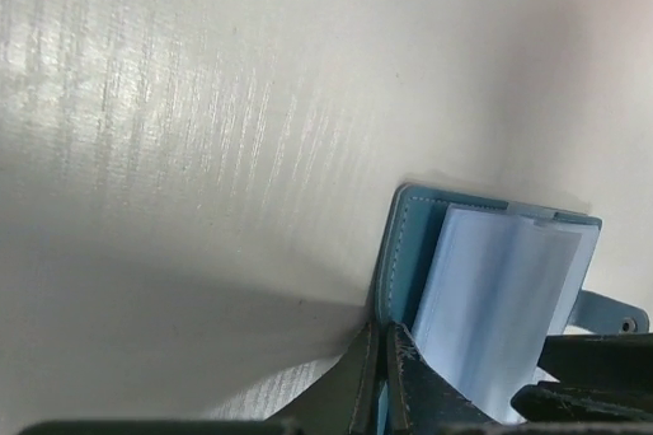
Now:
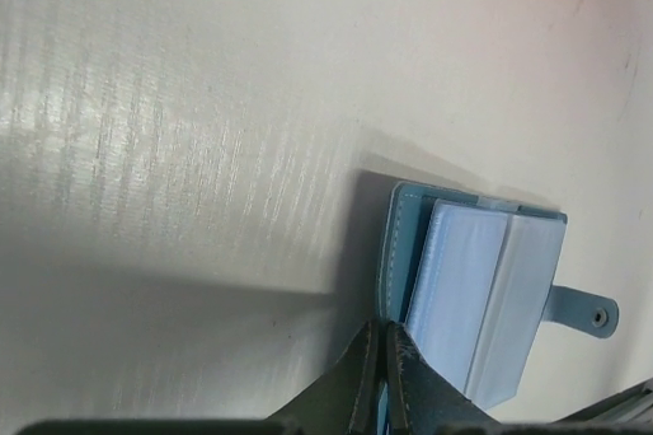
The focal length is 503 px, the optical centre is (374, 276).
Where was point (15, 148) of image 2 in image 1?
[3, 95]
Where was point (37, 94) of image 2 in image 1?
[28, 28]
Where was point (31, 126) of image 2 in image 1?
[21, 68]
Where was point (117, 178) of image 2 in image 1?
[126, 136]
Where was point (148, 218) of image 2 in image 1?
[162, 183]
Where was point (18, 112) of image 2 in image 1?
[4, 50]
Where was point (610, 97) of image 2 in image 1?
out of view
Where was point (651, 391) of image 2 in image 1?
out of view
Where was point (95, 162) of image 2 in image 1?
[101, 115]
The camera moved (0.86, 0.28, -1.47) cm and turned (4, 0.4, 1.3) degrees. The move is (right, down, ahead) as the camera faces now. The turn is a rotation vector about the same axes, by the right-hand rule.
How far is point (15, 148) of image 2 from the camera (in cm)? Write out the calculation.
Same point in image 1: (3, 95)
Lens distortion: small
With the camera's turn undone = (3, 95) rotated by (-4, -0.4, -1.3) degrees = (2, 141)
Disparity in x = 2 - 15 = -13 px
Pixels from centre = 2 - 374 = -372 px
Depth = (focal length * move right - pixels from centre * move ahead) / disparity = (503 * 0.86 - (-372) * (-1.47)) / (-13) = (432.58 - 546.84) / (-13) = -114.26 / (-13) = 8.8 cm
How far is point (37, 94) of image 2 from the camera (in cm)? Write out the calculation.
Same point in image 1: (28, 28)
Lens distortion: small
With the camera's turn undone = (28, 28) rotated by (-4, -0.4, -1.3) degrees = (28, 77)
Disparity in y = 77 - 94 = -17 px
Pixels from centre = 77 - 276 = -199 px
Depth = (focal length * move down - pixels from centre * move ahead) / disparity = (503 * 0.28 - (-199) * (-1.47)) / (-17) = (140.84 - 292.53) / (-17) = -151.69 / (-17) = 8.9 cm
